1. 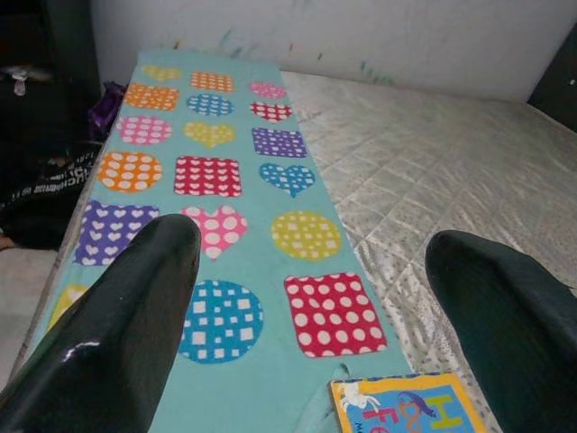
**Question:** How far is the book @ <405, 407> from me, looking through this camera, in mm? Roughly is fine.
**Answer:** 456 millimeters

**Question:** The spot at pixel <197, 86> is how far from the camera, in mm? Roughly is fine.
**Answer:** 1095 millimeters

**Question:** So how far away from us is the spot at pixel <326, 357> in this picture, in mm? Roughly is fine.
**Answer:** 502 millimeters

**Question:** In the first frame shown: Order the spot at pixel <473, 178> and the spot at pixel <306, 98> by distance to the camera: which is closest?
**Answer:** The spot at pixel <473, 178>

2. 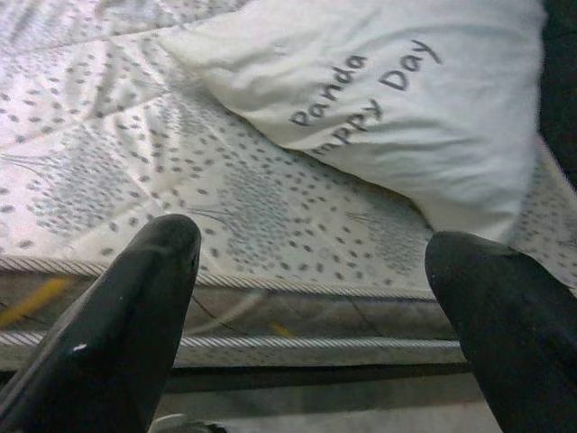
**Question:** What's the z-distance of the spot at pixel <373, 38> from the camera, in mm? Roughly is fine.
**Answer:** 342 millimeters

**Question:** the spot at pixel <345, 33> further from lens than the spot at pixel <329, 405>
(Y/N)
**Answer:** N

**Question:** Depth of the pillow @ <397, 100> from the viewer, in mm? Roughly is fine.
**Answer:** 330 millimeters

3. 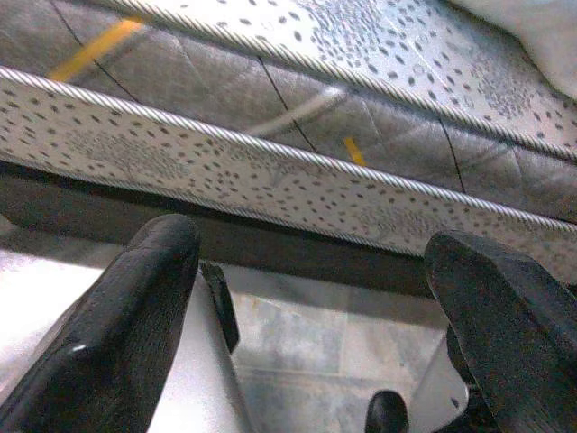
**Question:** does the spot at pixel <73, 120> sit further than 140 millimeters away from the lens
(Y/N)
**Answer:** Y

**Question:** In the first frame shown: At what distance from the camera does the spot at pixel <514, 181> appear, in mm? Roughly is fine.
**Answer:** 1067 millimeters

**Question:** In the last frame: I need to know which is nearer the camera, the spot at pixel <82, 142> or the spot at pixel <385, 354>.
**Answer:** The spot at pixel <82, 142>

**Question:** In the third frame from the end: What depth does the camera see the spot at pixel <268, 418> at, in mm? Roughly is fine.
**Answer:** 424 millimeters

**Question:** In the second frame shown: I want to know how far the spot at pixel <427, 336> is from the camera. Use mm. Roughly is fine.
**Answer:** 412 millimeters

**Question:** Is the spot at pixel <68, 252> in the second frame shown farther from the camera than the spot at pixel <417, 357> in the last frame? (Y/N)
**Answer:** N

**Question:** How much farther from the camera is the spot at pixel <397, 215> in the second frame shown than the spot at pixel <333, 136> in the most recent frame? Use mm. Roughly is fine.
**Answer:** 139 millimeters

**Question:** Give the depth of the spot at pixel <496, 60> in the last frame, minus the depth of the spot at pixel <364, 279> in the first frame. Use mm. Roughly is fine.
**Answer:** -294 millimeters

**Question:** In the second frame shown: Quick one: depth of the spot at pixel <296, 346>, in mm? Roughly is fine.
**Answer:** 376 millimeters

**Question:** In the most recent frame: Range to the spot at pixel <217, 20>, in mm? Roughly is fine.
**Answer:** 246 millimeters

